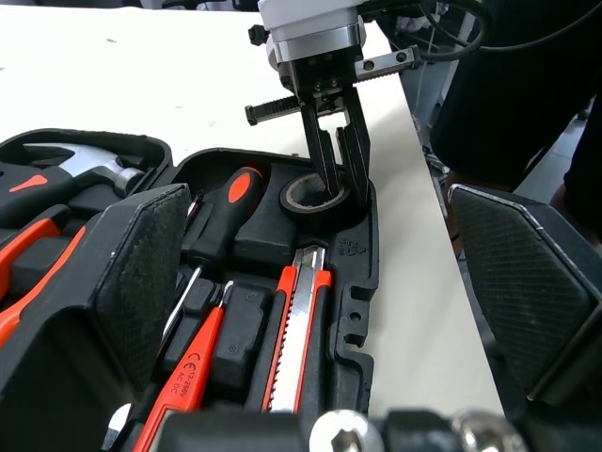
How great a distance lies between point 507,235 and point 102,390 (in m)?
0.08

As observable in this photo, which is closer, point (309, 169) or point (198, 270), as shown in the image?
point (198, 270)

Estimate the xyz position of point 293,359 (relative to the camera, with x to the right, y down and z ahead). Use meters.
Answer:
(-0.004, 0.061, 0.168)

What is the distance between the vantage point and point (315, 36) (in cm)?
18.3

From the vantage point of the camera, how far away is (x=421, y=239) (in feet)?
0.88

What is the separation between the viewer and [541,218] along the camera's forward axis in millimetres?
69

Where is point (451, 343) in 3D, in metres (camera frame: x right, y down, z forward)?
(0.084, 0.066, 0.205)

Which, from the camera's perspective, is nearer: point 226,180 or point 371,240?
point 371,240

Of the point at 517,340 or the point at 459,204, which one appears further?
the point at 459,204

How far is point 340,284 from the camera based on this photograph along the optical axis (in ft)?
0.64

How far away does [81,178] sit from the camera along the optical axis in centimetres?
25.5

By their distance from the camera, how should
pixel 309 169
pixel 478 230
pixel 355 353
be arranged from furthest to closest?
pixel 309 169
pixel 355 353
pixel 478 230

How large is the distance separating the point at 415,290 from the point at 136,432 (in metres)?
0.17

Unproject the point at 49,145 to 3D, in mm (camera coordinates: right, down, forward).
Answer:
(-190, -60, 276)

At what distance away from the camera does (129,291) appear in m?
0.06

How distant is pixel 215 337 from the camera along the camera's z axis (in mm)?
178

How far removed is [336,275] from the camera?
0.658 feet

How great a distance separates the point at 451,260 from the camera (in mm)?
252

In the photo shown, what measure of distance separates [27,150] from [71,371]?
290 mm

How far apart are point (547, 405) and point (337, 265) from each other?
142 mm

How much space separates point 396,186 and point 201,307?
200 millimetres

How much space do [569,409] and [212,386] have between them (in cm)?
14.4

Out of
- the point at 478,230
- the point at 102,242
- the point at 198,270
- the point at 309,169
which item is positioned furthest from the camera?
the point at 309,169
